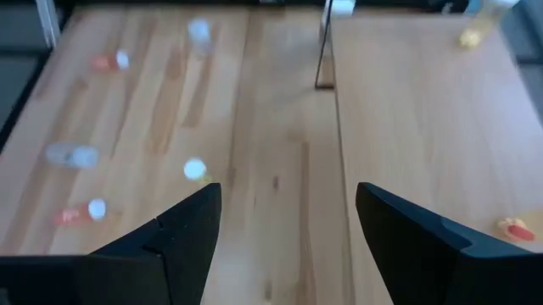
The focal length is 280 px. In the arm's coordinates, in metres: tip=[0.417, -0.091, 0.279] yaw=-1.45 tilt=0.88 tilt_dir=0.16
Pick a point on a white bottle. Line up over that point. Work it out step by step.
White bottle: pixel (487, 19)
Going straight down, the gripper lands at: (288, 273)
Gap right in the picture ≈ 0.206 m
Gap up in the picture ≈ 0.213 m
Picture right, in the arm's axes = (cos(yaw), sin(yaw)) = (cos(-1.45), sin(-1.45)) = (0.121, -0.993)
Picture up, in the arm's axes = (-sin(yaw), cos(yaw)) = (0.993, 0.121)
Move = gap right × picture right + gap up × picture up = 0.206 × (0.121, -0.993) + 0.213 × (0.993, 0.121) = (0.236, -0.179) m
Target = tip + move = (0.417, -0.091) + (0.236, -0.179) = (0.653, -0.270) m
Distance to move = √(0.236² + (-0.179)²) = 0.296 m
Lined up to begin with (within 0.02 m)? 0.296 ≥ 0.02, so no
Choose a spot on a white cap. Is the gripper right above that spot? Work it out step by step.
White cap: pixel (195, 169)
Going straight down, the gripper lands at: (288, 273)
Gap right in the picture ≈ -0.135 m
Gap up in the picture ≈ 0.143 m
Picture right, in the arm's axes = (cos(yaw), sin(yaw)) = (cos(-1.45), sin(-1.45)) = (0.121, -0.993)
Picture up, in the arm's axes = (-sin(yaw), cos(yaw)) = (0.993, 0.121)
Move = gap right × picture right + gap up × picture up = -0.135 × (0.121, -0.993) + 0.143 × (0.993, 0.121) = (0.126, 0.151) m
Target = tip + move = (0.417, -0.091) + (0.126, 0.151) = (0.543, 0.060) m
Distance to move = √(0.126² + 0.151²) = 0.197 m
Lined up (within 0.02 m)? 0.197 ≥ 0.02, so no
